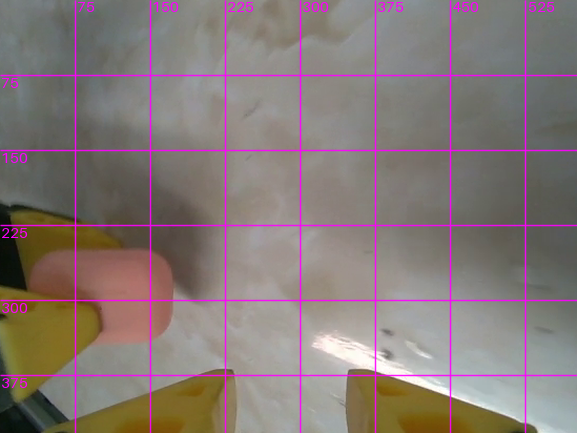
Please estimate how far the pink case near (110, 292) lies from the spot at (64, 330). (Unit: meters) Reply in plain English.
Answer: Best guess: 0.023 meters.
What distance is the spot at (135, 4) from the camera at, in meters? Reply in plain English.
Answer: It's 0.236 meters away.
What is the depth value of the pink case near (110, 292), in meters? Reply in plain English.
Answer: Estimated at 0.175 meters.
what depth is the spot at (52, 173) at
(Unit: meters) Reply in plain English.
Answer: The depth is 0.304 meters.
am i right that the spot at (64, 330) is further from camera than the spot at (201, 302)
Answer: No.
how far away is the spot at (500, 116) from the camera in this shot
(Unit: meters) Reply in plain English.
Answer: Approximately 0.127 meters.
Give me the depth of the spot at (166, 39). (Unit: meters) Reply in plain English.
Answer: 0.220 meters.
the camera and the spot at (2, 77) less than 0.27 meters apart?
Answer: No.
